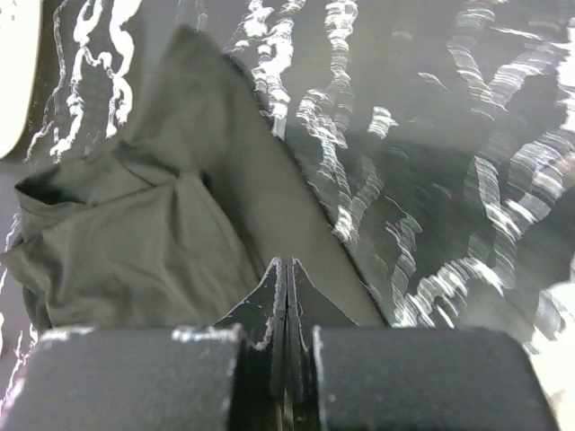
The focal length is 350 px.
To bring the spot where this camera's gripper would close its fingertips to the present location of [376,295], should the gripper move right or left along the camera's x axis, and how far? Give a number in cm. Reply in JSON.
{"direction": "right", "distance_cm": 5.5}

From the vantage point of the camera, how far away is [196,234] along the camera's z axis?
0.827 feet

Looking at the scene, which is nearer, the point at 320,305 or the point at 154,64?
the point at 320,305

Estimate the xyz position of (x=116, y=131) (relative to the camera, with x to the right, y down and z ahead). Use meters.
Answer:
(-0.142, -0.071, 0.284)

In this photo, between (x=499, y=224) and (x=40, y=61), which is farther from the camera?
(x=40, y=61)

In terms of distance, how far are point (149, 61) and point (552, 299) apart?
311 mm

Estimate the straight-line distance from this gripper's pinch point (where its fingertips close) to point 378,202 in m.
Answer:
0.091

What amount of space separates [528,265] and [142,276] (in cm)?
26.0

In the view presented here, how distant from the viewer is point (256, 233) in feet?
0.797

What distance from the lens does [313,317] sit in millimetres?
84

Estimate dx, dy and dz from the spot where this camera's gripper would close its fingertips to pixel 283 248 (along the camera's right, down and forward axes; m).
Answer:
(-0.003, 0.000, 0.088)

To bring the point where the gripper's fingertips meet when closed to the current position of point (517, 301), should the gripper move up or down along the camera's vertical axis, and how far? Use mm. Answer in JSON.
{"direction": "down", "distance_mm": 26}

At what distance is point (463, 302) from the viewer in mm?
200

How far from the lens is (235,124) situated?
24.5 centimetres

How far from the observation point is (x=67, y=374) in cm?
3.1

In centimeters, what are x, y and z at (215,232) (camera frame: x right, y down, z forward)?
(-5.4, 0.9, 24.8)

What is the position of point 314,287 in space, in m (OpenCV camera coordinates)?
(0.007, 0.021, 0.106)

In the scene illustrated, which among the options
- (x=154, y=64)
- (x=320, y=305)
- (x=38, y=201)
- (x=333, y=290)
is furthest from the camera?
(x=38, y=201)

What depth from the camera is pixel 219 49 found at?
9.80 inches

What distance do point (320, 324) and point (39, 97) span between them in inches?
14.01

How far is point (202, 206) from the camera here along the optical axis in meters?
0.249

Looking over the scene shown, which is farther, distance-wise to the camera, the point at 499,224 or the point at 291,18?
the point at 291,18

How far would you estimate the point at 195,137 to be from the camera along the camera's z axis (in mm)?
257

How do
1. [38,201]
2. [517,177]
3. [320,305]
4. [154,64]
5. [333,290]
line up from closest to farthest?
[320,305] < [517,177] < [333,290] < [154,64] < [38,201]

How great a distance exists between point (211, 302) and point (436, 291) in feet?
0.490
